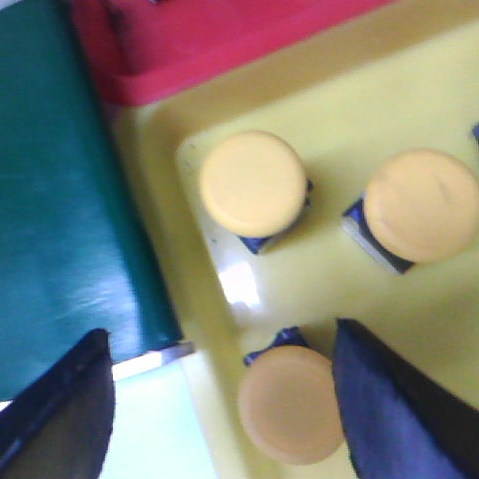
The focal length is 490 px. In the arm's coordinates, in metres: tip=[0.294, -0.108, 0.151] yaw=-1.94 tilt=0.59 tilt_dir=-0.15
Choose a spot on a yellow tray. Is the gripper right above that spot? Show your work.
Yellow tray: at (404, 77)
Spot straight below the gripper: (254, 353)
Gap right in the picture ~ 0.074 m
Gap up in the picture ~ 0.132 m
Picture right, in the arm's axes = (cos(yaw), sin(yaw)) = (cos(-1.94), sin(-1.94)) = (-0.361, -0.933)
Picture up, in the arm's axes = (-sin(yaw), cos(yaw)) = (0.933, -0.361)
Move = gap right * picture right + gap up * picture up = 0.074 * (-0.361, -0.933) + 0.132 * (0.933, -0.361) = (0.096, -0.117) m
New position = tip + move = (0.294, -0.108) + (0.096, -0.117) = (0.390, -0.225) m
Length of the move = sqrt(0.096**2 + (-0.117)**2) = 0.151 m
Lined up (within 0.02 m)? 0.151 >= 0.02, so no
